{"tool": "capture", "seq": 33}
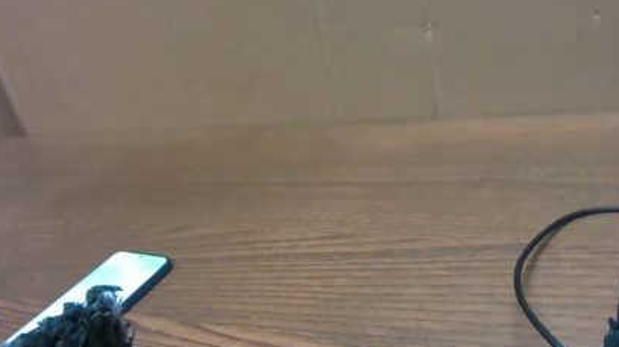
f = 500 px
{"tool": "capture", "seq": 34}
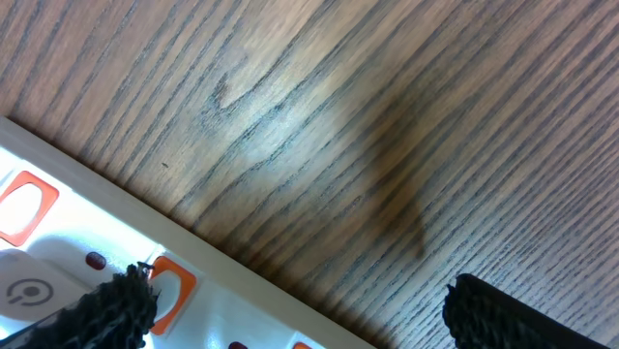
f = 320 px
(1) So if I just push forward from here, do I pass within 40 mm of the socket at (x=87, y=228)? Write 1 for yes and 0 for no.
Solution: 0
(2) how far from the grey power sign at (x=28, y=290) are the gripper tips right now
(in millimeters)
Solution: 73 mm
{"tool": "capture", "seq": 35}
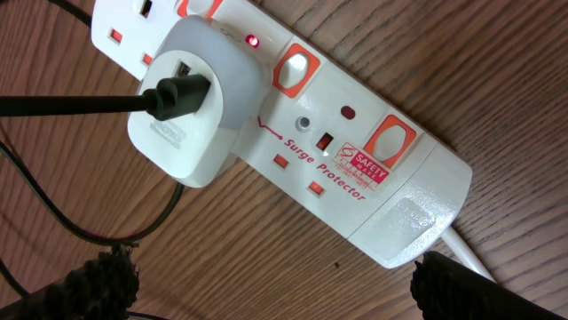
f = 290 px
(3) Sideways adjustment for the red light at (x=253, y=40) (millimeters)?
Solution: 13 mm left
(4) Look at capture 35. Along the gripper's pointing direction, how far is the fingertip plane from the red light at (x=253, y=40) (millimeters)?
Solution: 69 mm
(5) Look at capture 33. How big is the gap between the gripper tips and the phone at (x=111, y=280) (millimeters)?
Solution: 432 mm
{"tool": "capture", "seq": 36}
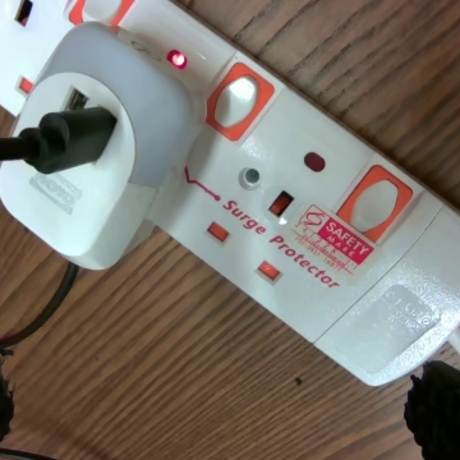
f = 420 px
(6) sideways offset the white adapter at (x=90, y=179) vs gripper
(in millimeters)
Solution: 34 mm left
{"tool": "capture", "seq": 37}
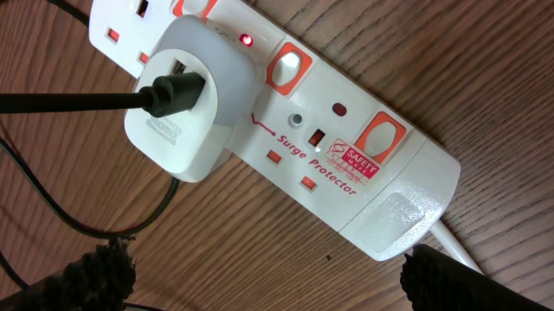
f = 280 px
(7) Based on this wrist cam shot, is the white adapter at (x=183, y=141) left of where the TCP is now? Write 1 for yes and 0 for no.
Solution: 1
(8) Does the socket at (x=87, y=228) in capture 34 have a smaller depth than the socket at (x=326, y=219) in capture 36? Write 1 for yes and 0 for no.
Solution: 1
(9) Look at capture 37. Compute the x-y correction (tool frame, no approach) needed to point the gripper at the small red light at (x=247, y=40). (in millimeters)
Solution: 13 mm left and 65 mm up
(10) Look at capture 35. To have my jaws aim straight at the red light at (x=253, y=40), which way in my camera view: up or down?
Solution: Up
